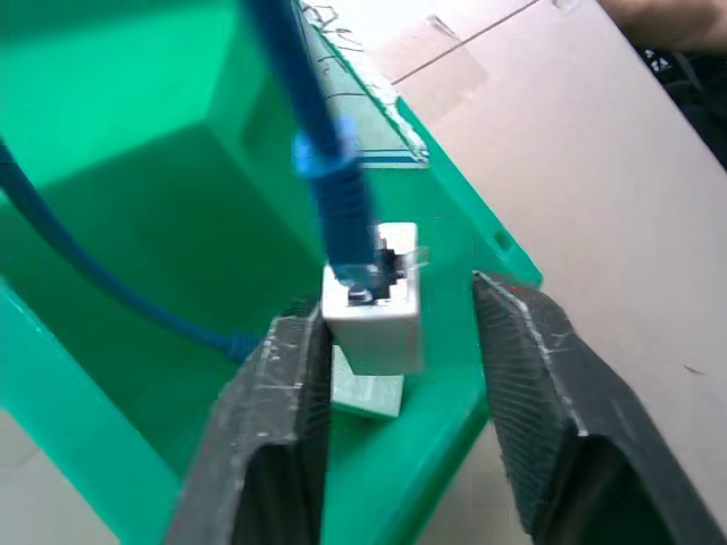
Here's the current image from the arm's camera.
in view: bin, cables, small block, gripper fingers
<question>Give the 3D distance separating the white coupler seen at (374, 311) and the surface at (403, 74). Answer in centimeters. Leave out the unit.</question>
<answer>23.4</answer>
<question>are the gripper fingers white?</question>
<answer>No, they're black.</answer>
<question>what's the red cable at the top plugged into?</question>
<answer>The cable is blue, not red, and it goes into the top of a small silver block.</answer>
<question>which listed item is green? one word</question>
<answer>Bin</answer>
